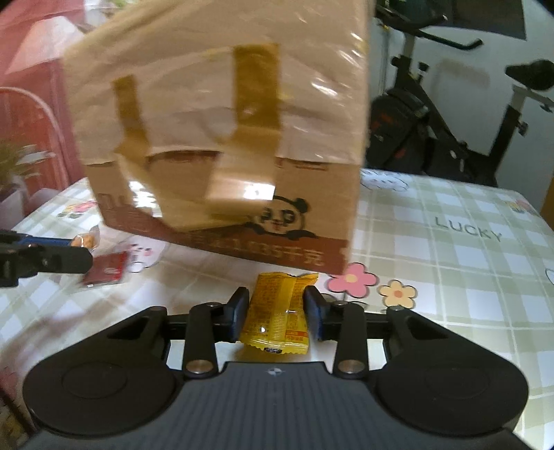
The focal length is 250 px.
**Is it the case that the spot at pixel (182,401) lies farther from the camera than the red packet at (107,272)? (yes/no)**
no

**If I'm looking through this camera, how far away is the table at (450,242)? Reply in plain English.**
The estimated depth of the table at (450,242) from the camera is 0.211 m.

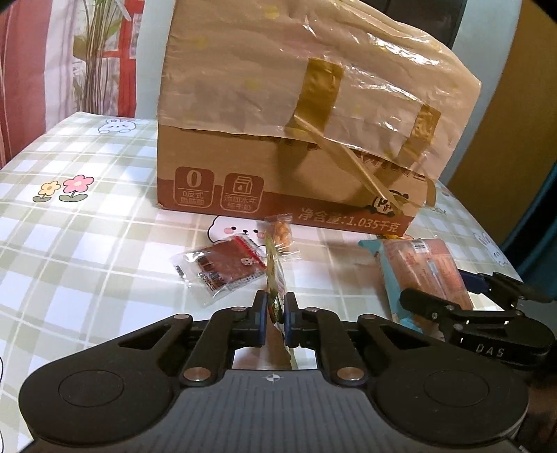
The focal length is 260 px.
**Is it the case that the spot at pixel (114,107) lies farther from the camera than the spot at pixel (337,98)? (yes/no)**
yes

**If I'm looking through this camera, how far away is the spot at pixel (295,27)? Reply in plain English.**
The estimated depth of the spot at pixel (295,27) from the camera is 0.137 m.

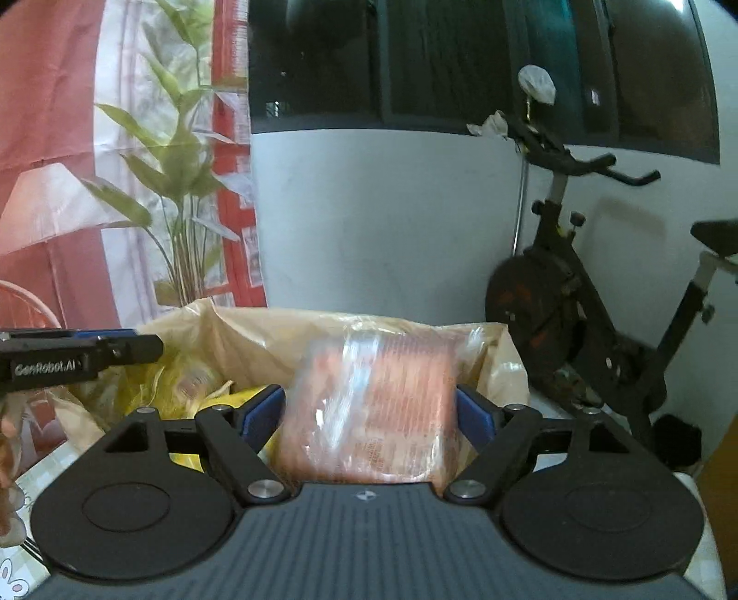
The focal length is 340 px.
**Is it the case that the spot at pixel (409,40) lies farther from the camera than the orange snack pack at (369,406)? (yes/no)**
yes

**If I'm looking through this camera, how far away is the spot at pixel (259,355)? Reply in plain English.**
The estimated depth of the spot at pixel (259,355) from the camera is 0.294 m.

